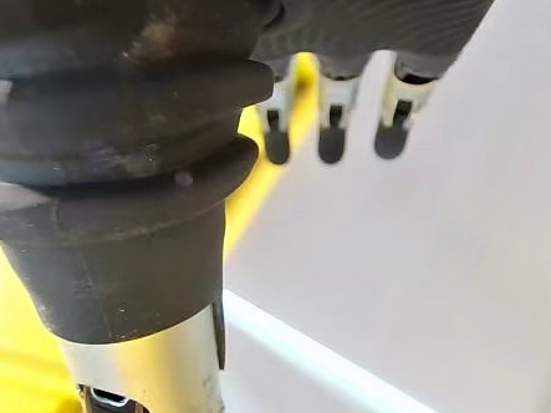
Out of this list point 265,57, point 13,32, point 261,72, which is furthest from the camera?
point 265,57

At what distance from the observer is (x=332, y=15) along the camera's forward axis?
87 mm

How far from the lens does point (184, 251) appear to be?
72mm

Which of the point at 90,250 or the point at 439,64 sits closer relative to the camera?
the point at 90,250

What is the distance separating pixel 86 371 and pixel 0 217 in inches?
1.47

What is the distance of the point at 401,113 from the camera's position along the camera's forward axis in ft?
0.54

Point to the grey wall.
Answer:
[516,214]

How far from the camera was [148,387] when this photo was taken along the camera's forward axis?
79 mm

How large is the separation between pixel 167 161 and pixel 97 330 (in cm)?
3.7

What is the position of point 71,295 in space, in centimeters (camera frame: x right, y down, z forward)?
(-3.7, 1.6, 6.9)

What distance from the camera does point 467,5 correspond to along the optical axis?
0.282 ft

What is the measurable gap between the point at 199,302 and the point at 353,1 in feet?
0.24

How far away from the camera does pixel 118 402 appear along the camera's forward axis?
80mm

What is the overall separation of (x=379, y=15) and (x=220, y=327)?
0.273 ft

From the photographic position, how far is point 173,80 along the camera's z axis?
54mm

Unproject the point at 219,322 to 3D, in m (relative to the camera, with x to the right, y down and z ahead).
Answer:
(-0.014, 0.028, 0.090)

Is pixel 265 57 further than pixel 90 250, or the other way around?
pixel 265 57

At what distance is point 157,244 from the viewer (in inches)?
2.69
